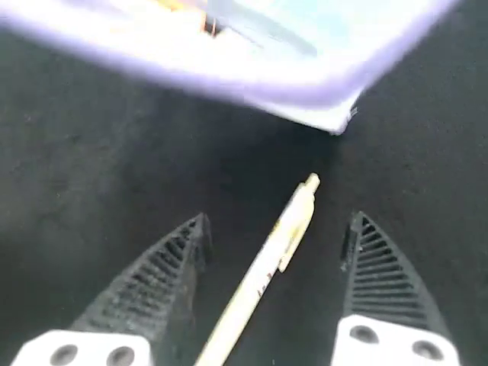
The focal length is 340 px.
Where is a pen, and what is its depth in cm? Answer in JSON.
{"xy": [284, 231], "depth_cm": 20.0}
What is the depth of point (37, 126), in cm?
22.9
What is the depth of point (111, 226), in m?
0.203
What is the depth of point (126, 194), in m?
0.212
